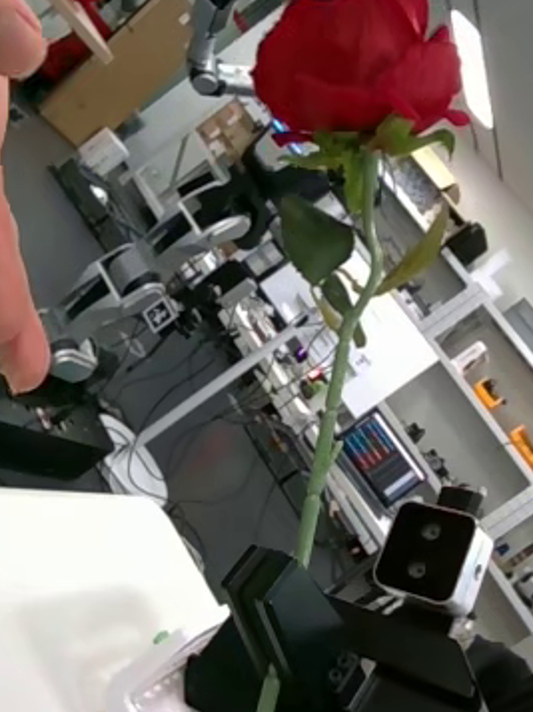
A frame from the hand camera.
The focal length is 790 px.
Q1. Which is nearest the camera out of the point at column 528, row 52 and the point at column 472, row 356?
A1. the point at column 528, row 52

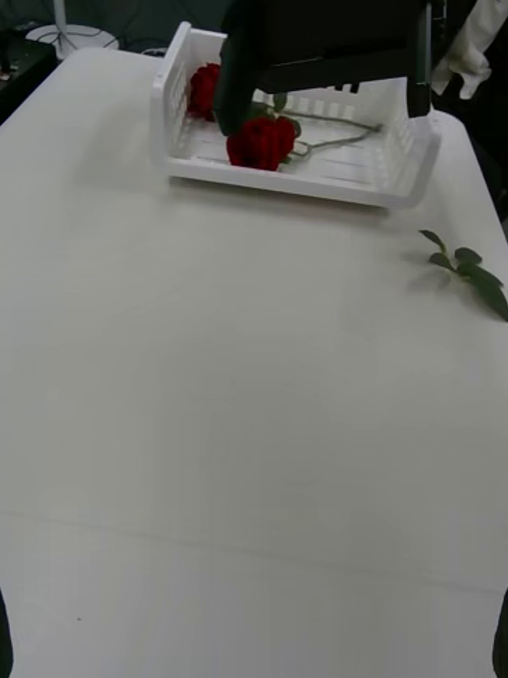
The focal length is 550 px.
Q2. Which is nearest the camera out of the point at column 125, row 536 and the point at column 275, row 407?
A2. the point at column 125, row 536

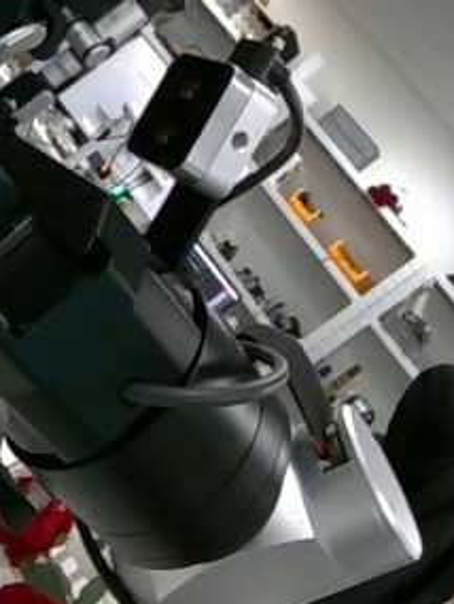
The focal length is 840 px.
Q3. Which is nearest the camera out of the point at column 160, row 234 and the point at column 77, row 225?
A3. the point at column 77, row 225

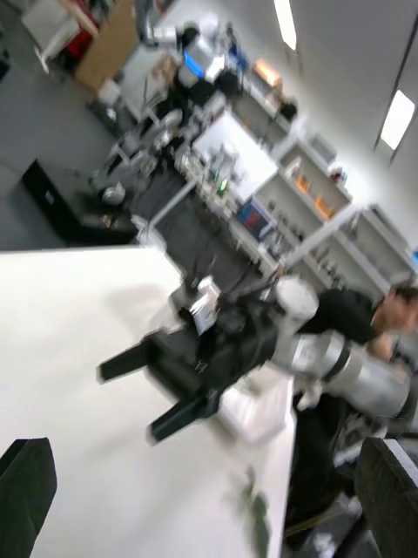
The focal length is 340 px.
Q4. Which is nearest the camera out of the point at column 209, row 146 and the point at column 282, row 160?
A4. the point at column 209, row 146

